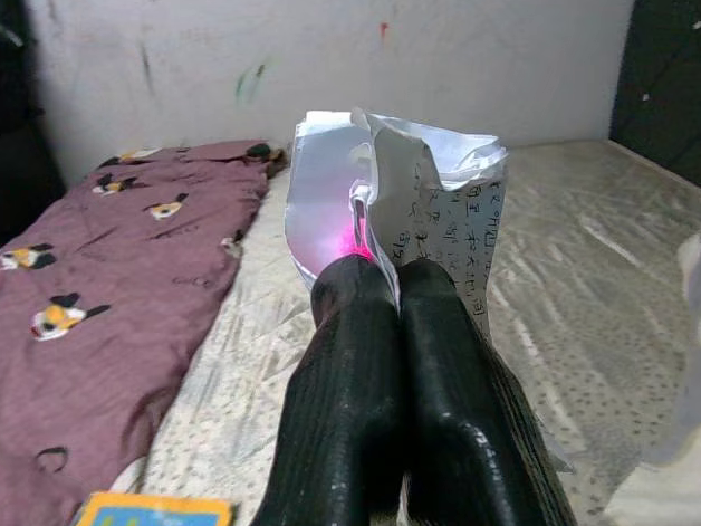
[INFO] pixel column 167, row 351 depth from viewpoint: 27 inches
[INFO] pixel column 617, row 11 distance from pixel column 50, row 22: 61 inches
[INFO] depth order pixel column 538, row 228 vs pixel column 670, row 174 - farther: Pixel column 670, row 174
[INFO] pixel column 167, row 351 ↔ pixel column 184, row 188 distance: 26 inches
[INFO] pixel column 617, row 11 distance from viewpoint: 48 inches
